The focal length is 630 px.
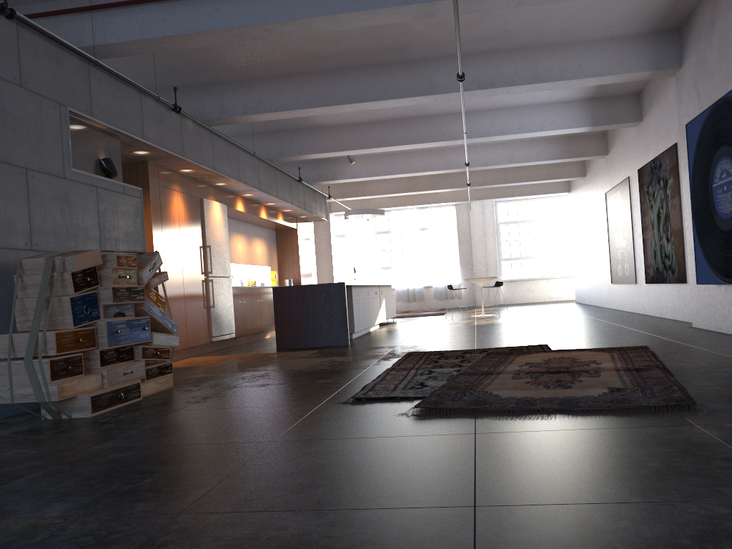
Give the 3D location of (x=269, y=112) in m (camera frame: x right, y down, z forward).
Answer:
(-1.78, -2.54, 9.15)

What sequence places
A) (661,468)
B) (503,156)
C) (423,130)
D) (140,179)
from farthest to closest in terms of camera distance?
1. (503,156)
2. (423,130)
3. (140,179)
4. (661,468)

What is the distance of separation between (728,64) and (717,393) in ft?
15.2

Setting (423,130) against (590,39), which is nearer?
(590,39)

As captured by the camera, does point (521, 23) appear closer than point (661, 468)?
No

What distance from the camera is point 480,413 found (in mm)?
3835

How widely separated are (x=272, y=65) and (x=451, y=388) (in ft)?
19.4

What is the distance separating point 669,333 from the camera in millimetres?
7966

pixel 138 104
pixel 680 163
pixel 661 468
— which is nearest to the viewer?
pixel 661 468

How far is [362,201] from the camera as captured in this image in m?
20.7

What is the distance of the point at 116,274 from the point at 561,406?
370cm

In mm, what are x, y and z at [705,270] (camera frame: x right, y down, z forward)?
(3956, -225, 8020)

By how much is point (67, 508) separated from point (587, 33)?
8.11 m

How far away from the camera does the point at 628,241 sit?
12.8 m

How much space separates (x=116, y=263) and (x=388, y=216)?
18526 millimetres

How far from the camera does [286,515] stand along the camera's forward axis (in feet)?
7.45

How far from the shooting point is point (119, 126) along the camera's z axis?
686 cm

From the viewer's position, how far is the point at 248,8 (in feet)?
20.3

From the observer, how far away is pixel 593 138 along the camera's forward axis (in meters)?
14.2

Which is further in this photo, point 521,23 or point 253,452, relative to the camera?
point 521,23

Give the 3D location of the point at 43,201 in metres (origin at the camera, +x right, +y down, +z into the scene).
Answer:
(-3.07, -0.76, 5.55)

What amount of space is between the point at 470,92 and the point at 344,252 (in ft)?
49.8

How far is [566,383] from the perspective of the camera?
453 cm
